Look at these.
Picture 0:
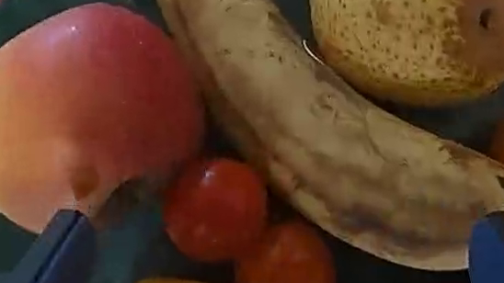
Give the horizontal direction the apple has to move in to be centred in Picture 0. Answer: right
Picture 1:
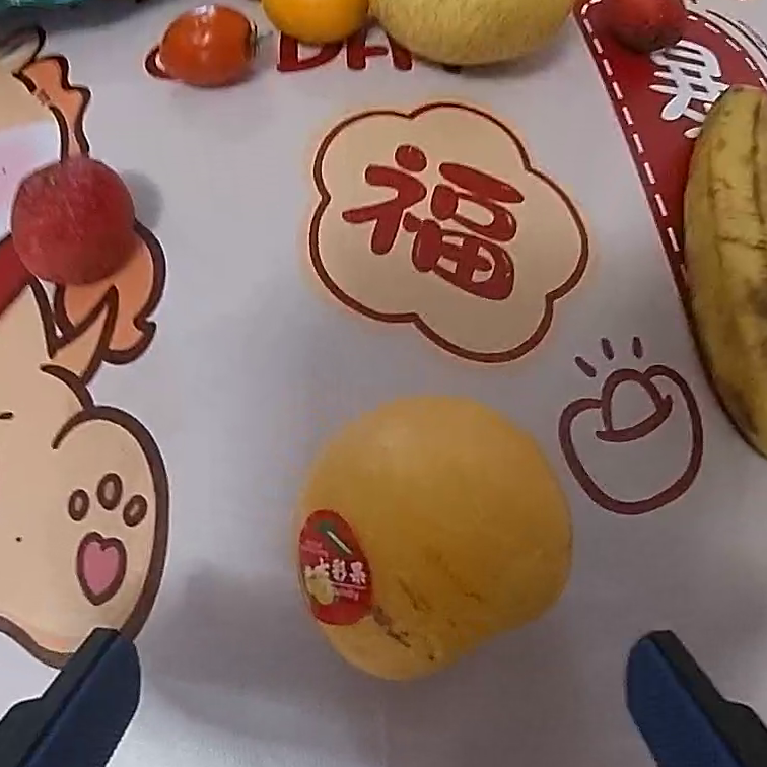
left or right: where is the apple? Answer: right
